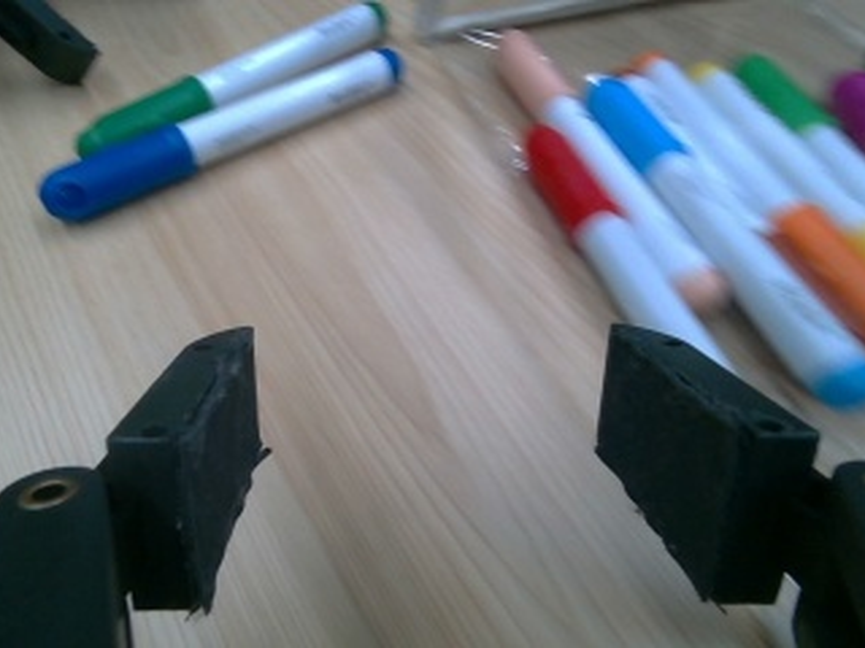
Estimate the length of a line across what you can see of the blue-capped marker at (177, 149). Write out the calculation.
Real span ≈ 13.1 cm
Edges: (46, 205), (397, 57)
Span in pixels = √((397 - 46)² + (205 - 57)²) = 381 px
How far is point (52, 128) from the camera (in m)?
0.21
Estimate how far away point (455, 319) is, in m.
0.17
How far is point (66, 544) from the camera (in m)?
0.06
